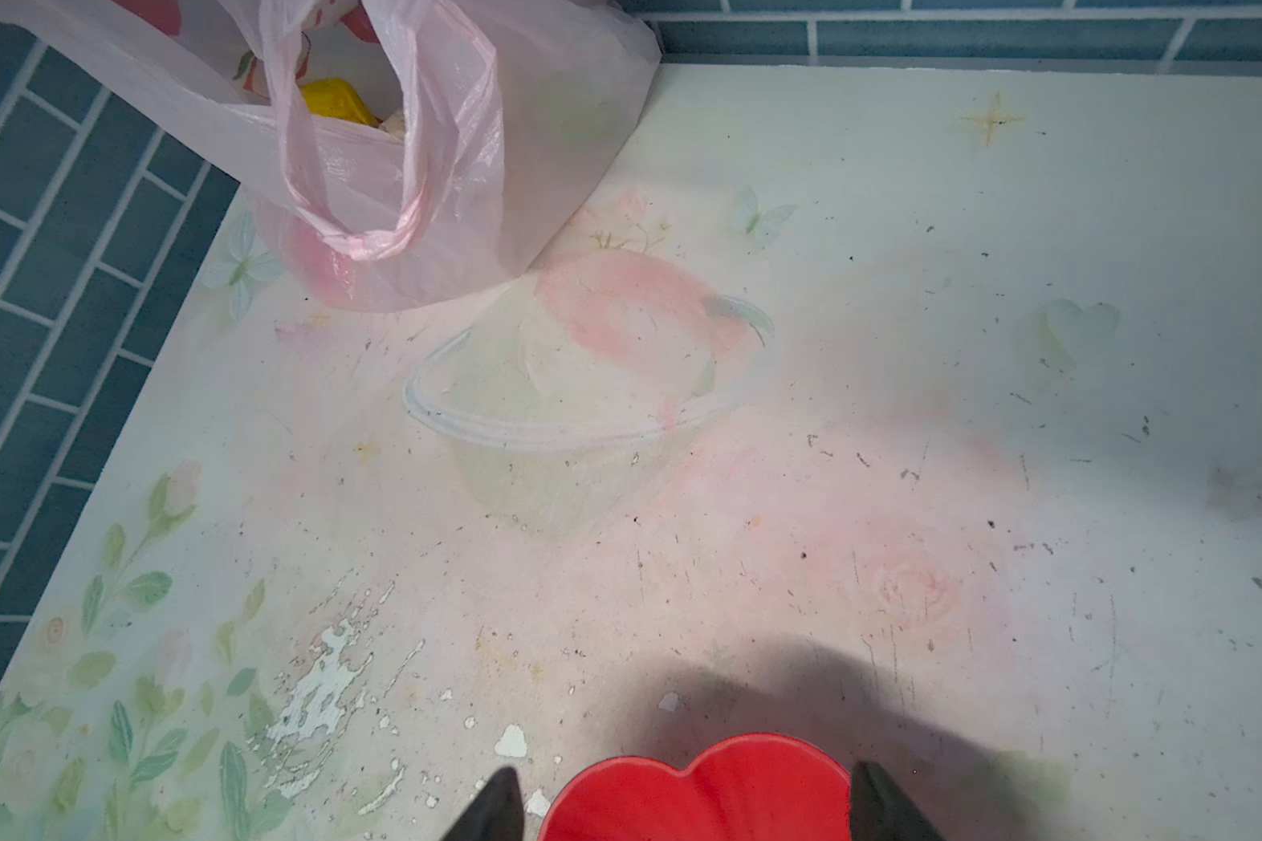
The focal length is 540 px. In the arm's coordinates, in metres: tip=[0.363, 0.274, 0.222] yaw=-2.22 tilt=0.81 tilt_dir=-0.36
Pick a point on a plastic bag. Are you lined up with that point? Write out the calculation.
Plastic bag: pixel (518, 71)
Spot straight below the gripper: (791, 704)
Error right in the image: about -0.118 m
Error up in the image: about 0.319 m
Image right, in the arm's axes = (cos(yaw), sin(yaw)) = (cos(-2.22), sin(-2.22)) = (-0.605, -0.797)
Image up, in the arm's axes = (-sin(yaw), cos(yaw)) = (0.797, -0.605)
Move = error right * image right + error up * image up = -0.118 * (-0.605, -0.797) + 0.319 * (0.797, -0.605) = (0.326, -0.099) m
Target = tip + move = (0.363, 0.274) + (0.326, -0.099) = (0.689, 0.175) m
Length of the move = sqrt(0.326^2 + (-0.099)^2) = 0.341 m
Lined up (within 0.02 m)? 0.341 >= 0.02, so no
